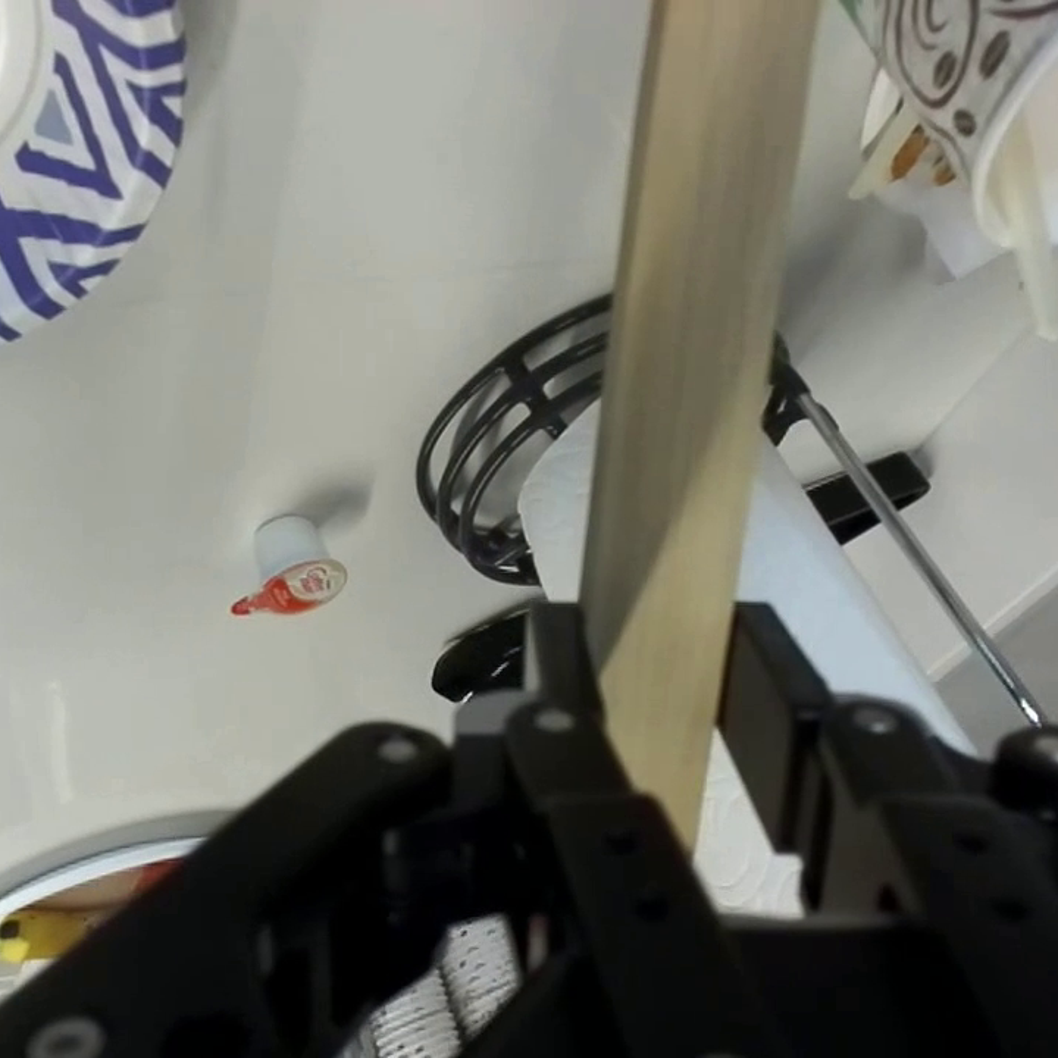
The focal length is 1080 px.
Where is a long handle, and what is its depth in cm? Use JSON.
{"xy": [731, 46], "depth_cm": 12.9}
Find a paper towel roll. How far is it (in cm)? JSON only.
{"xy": [795, 570], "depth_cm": 32.4}
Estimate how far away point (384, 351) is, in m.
0.39
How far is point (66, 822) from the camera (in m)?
0.65
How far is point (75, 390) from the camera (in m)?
0.34
